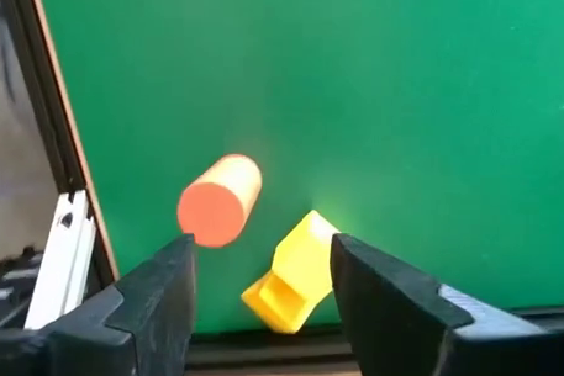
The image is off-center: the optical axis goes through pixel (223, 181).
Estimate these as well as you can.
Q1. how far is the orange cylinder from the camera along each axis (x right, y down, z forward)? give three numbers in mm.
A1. (-5, 8, 172)

